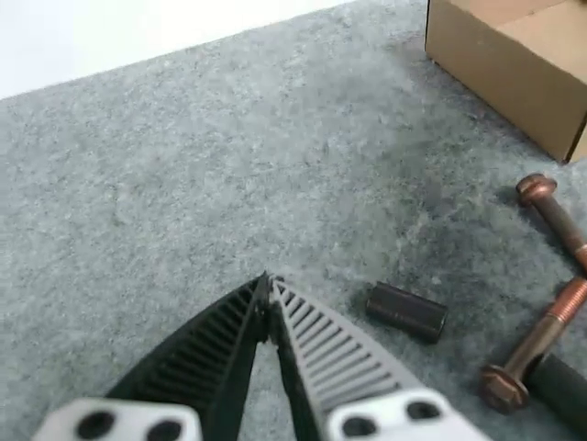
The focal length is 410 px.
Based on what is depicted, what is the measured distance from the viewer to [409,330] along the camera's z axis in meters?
0.181

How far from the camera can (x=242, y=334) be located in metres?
0.103

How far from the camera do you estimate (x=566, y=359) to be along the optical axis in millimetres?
169

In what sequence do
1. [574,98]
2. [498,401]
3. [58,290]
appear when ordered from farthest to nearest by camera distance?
[58,290]
[574,98]
[498,401]

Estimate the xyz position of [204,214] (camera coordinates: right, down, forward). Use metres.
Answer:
(-0.056, -0.006, 0.260)

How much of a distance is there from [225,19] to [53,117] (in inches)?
7.19

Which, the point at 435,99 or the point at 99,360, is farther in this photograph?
the point at 435,99

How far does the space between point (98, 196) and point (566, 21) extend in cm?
37.4

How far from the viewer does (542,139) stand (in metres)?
0.240

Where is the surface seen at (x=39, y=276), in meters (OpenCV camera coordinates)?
(-0.155, 0.032, 0.254)

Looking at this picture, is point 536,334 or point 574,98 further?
point 574,98

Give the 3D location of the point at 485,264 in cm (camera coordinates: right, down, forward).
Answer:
(9.3, 2.0, 20.2)

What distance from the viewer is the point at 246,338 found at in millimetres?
106

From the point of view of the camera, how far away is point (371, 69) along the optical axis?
327 mm

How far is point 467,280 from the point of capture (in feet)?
0.650

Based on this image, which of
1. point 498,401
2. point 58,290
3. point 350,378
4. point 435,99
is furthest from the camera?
point 435,99

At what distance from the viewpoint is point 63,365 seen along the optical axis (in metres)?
0.212

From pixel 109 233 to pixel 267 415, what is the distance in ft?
0.518

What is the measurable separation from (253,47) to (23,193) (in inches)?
9.05

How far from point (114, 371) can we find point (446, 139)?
230 millimetres

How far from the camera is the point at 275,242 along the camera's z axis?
235 millimetres

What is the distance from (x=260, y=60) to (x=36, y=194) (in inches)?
8.34

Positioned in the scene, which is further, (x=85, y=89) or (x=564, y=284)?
(x=85, y=89)
